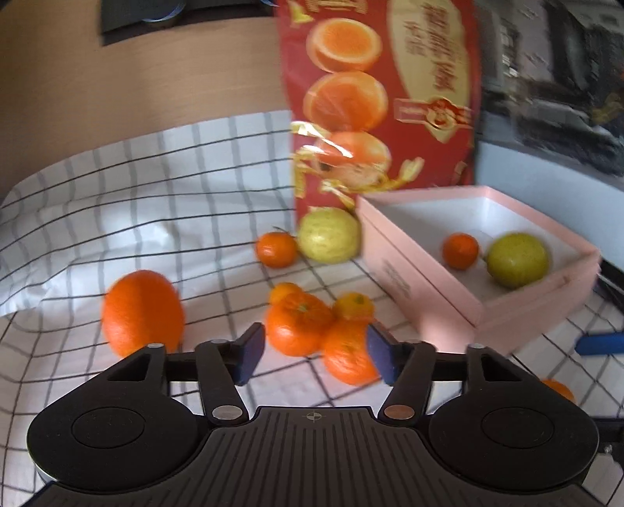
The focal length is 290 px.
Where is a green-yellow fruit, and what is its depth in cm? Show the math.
Position in the image: (328, 236)
Opposite edges: (297, 235), (360, 235)
Span in the image = 360 - 297 = 63 px
Real span ≈ 6.6 cm
Depth = focal length × real span / span in the image = 290 × 6.6 / 63 = 30.4 cm
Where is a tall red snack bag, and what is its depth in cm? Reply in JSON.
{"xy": [382, 80], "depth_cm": 27.4}
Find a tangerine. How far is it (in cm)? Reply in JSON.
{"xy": [141, 309], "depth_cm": 17.7}
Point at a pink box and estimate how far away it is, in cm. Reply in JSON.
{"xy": [453, 309], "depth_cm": 17.1}
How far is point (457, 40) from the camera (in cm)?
26.4
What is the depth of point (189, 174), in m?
0.348
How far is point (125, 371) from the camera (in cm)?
7.2
